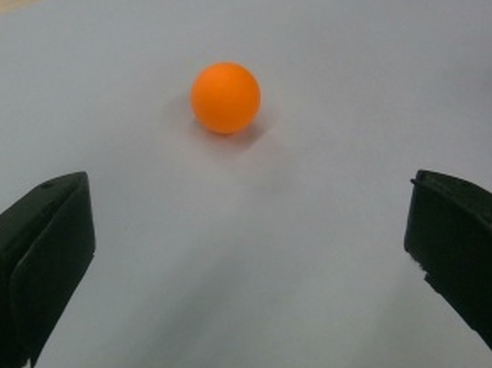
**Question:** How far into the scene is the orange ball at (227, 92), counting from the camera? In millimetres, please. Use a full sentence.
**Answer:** The orange ball at (227, 92) appears at a camera distance of 194 mm.

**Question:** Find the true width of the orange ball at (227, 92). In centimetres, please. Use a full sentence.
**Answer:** To grasp the orange ball at (227, 92), the gripper must open about 3.7 cm.

